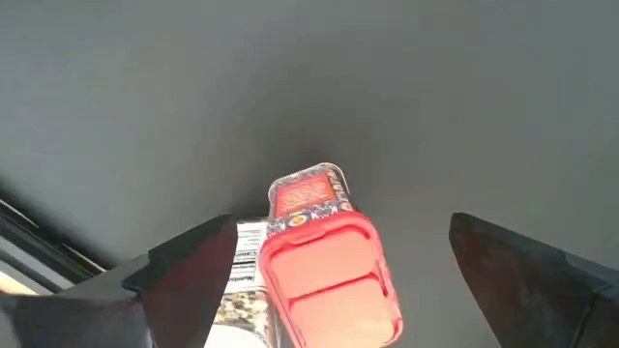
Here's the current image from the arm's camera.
The pink-lidded spice tin at pixel (324, 256) — how far ahead of the fingertips along the approach axis (millimeters)?

Looks like 6 millimeters.

to point at the pink-lidded spice tin at pixel (324, 256) how must the gripper move in left right and up down
Answer in millimeters.

Just 5 millimeters left and 14 millimeters down.

